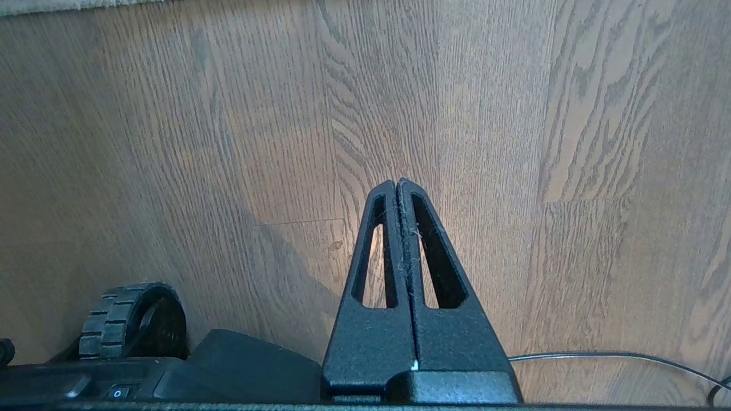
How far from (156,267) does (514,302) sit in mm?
519

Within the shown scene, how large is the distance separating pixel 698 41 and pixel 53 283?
88.5cm

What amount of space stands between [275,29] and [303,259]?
0.954ft

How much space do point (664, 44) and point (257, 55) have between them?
1.470 ft

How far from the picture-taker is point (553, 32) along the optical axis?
392 millimetres

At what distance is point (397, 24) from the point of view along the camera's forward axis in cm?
39.2

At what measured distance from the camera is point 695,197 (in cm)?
47.1

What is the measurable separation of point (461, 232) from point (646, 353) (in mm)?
384

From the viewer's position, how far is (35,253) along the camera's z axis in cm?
51.7

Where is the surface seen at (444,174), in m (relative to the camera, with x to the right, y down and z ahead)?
(0.097, -0.040, 0.457)

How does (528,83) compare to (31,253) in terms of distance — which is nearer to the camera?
(528,83)

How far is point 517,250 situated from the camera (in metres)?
0.50

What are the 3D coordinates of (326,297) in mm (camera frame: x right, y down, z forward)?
(-58, 133, 538)

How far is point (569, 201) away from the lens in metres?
0.47

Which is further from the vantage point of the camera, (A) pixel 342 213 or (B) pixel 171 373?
(A) pixel 342 213

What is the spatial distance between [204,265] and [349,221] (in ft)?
0.72

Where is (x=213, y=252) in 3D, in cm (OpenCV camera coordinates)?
(-21.3, 6.3, 51.2)

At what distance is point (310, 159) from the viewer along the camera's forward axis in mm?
456

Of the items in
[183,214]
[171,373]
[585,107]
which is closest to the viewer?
[171,373]

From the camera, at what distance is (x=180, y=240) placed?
506mm

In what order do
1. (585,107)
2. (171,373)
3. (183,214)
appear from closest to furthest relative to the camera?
1. (171,373)
2. (585,107)
3. (183,214)

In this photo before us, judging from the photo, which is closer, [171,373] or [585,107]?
[171,373]

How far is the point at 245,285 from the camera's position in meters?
0.53
